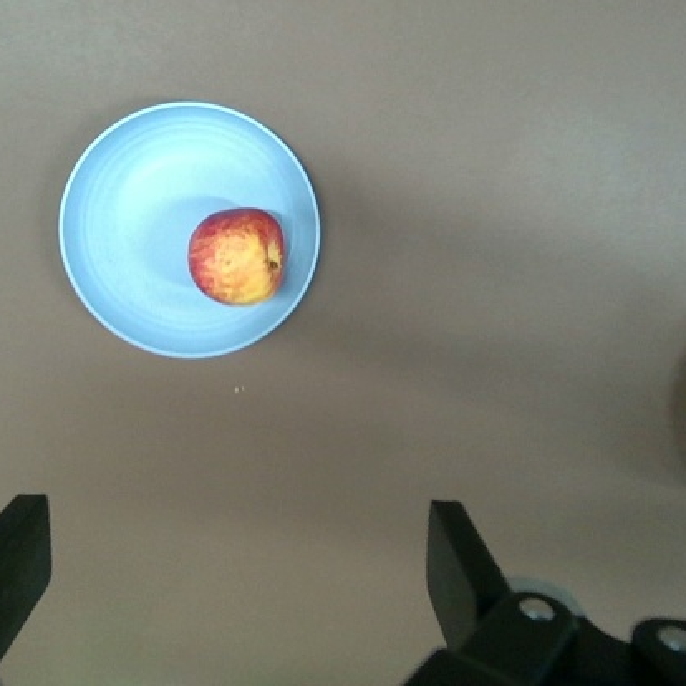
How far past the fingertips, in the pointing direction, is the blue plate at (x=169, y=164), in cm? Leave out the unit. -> 34.4
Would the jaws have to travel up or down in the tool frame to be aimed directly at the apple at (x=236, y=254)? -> up
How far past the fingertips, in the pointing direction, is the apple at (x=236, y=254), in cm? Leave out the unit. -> 29.5
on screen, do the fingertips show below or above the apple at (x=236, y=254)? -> below
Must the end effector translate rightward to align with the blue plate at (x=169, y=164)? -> no
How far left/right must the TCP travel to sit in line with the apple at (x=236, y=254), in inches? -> left: 0.8
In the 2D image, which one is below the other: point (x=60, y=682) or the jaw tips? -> point (x=60, y=682)
